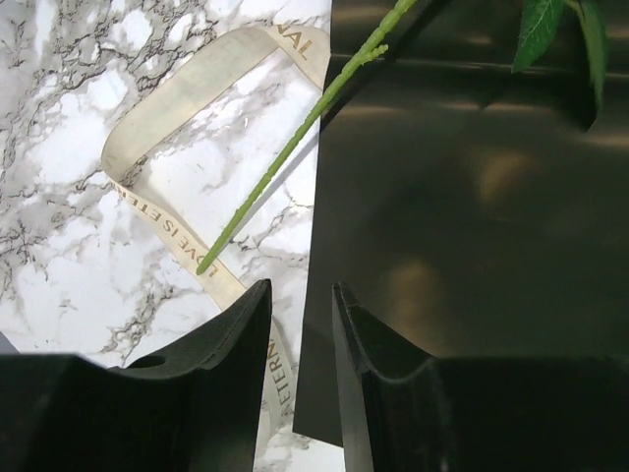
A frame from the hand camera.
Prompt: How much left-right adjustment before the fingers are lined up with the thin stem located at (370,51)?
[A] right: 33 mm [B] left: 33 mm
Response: A

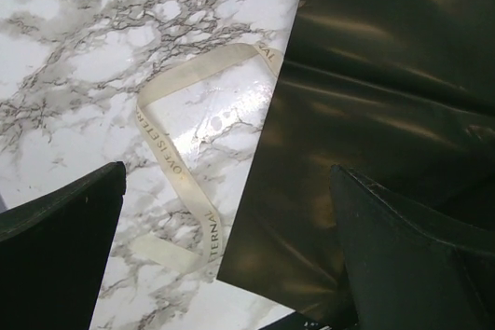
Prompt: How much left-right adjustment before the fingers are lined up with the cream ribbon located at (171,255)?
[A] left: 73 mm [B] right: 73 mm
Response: A

